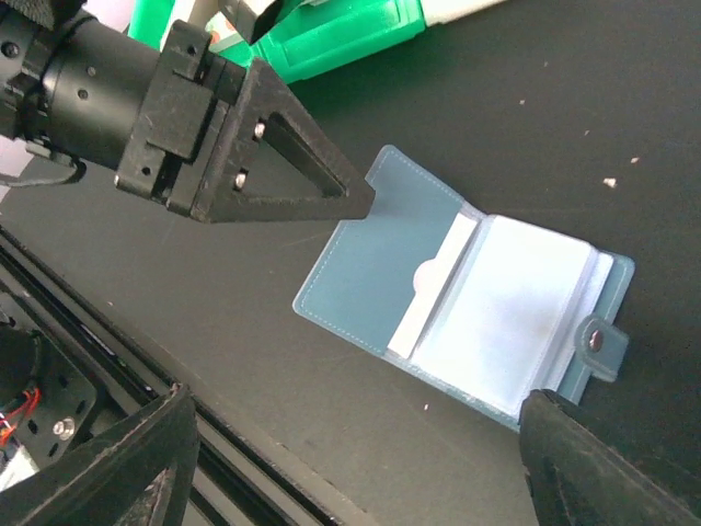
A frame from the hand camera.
(1) Locate any holder with one point.
Solution: column 351, row 279
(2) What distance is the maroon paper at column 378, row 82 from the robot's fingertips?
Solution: I'd need a view that shows the maroon paper, and this one doesn't.
